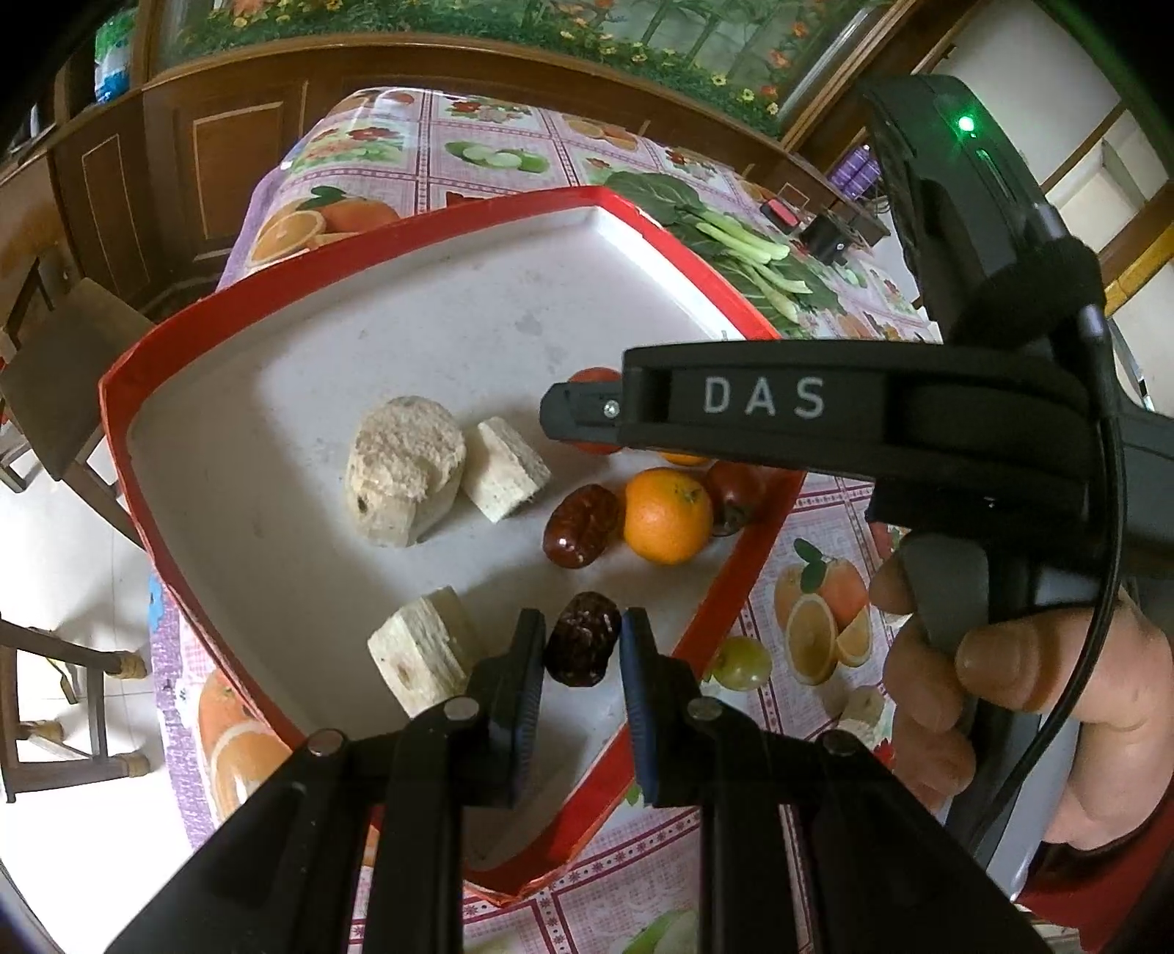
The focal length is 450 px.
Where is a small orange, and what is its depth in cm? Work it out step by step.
Position in the image: (666, 505)
Endpoints: (666, 564), (670, 468)
Apparent size = sqrt((670 - 666)**2 + (564 - 468)**2) = 96 px
Real size ~ 3.4 cm
Depth = focal length * real size / apparent size = 450 * 3.4 / 96 = 15.9 cm
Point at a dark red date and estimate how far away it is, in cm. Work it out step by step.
Position in the image: (580, 528)
Endpoints: (553, 562), (609, 491)
Apparent size = sqrt((609 - 553)**2 + (562 - 491)**2) = 90 px
Real size ~ 3.1 cm
Depth = focal length * real size / apparent size = 450 * 3.1 / 90 = 15.5 cm
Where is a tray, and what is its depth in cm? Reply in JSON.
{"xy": [230, 415], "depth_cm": 12.1}
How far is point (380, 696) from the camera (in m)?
0.113
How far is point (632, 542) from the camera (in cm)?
15.7
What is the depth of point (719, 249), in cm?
29.6
